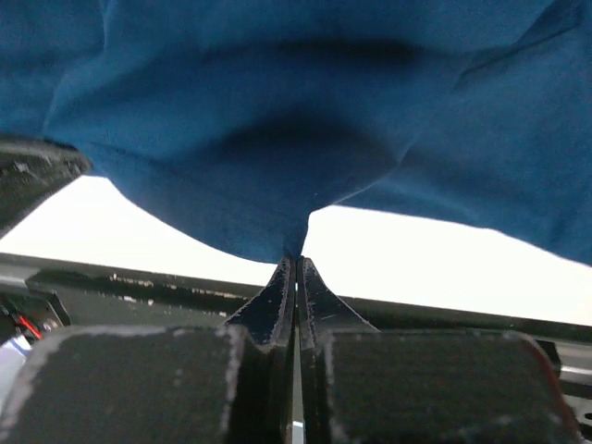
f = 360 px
Between pixel (315, 61) and pixel (154, 321), the object deeper in the scene is pixel (154, 321).
Relative to the camera, pixel (351, 47) sits at a depth of 156 mm.
Pixel (351, 47) and pixel (402, 326) are 182 mm apart.
Looking through the camera, pixel (219, 64) is about 176 mm away.
The 3D distance between pixel (219, 64) and pixel (154, 321) comes to 258 mm.
From the camera, pixel (402, 326) is more distant than pixel (495, 126) by 89 mm.
The range from the camera to pixel (404, 93) is 160 mm.
The estimated distance from pixel (495, 126) to pixel (404, 93) is 43 mm.
